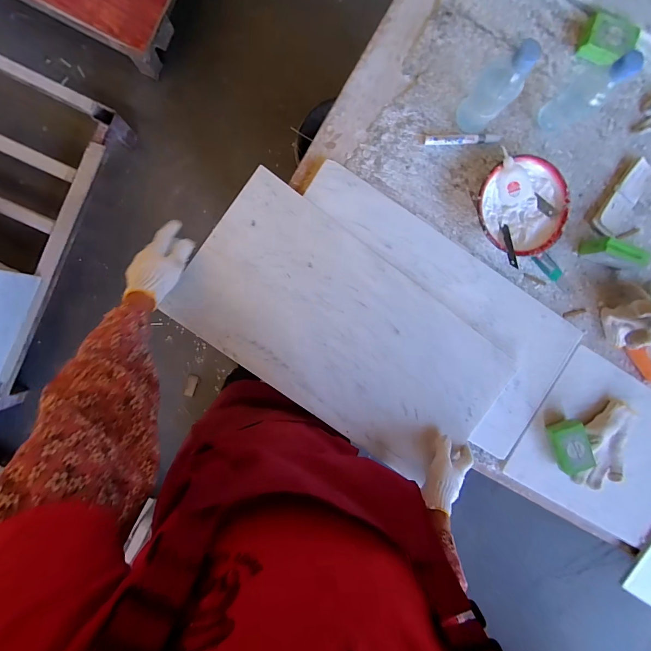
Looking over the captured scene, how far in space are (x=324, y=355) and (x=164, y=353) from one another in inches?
41.83

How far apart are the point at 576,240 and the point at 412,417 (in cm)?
49.7

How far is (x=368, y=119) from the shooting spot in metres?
0.580

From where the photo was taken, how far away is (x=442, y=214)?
602 millimetres

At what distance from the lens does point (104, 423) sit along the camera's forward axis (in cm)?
34.4

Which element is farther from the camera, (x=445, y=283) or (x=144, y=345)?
(x=445, y=283)

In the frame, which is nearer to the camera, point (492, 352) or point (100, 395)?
point (100, 395)

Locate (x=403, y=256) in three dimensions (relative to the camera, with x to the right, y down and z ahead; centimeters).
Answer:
(14.6, -13.0, 58.7)

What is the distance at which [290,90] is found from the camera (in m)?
1.364

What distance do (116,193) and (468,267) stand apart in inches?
53.76

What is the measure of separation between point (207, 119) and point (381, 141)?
1.031 m

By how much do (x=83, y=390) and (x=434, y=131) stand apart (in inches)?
27.35

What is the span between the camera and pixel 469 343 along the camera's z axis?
61.1 centimetres

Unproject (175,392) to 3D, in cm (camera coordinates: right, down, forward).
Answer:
(-66.6, 29.6, 138.3)

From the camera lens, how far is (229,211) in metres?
0.543

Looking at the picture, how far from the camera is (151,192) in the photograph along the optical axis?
1305 millimetres

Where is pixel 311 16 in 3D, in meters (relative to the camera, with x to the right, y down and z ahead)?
(-0.061, -1.350, 1.362)

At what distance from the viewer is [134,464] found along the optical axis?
328 mm

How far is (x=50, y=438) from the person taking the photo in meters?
0.276

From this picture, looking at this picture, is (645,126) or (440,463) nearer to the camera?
(440,463)

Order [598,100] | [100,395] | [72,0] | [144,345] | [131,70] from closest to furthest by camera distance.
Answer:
[100,395]
[144,345]
[598,100]
[72,0]
[131,70]

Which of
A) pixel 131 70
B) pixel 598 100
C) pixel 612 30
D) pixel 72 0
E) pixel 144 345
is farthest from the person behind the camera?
pixel 131 70

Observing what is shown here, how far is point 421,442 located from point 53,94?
169.1 cm
